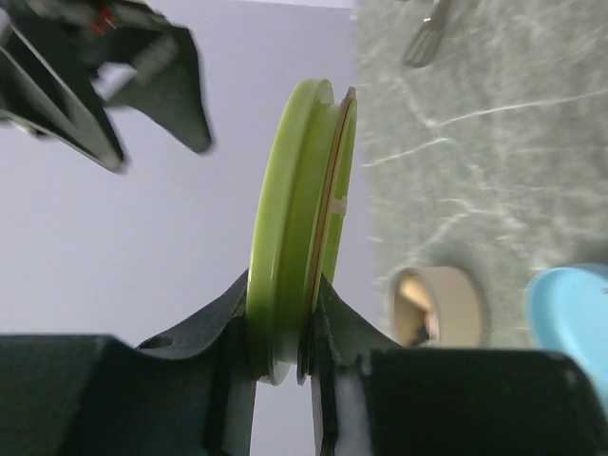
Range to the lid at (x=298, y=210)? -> 3.9 inches.
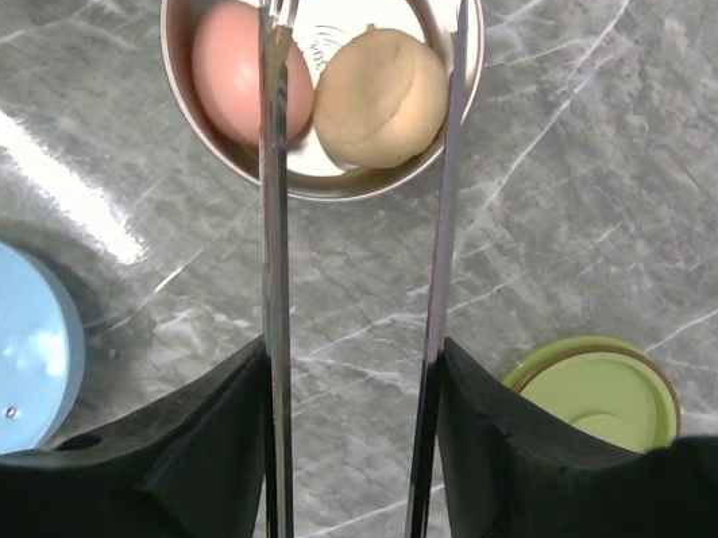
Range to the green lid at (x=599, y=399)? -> 11.3 inches.
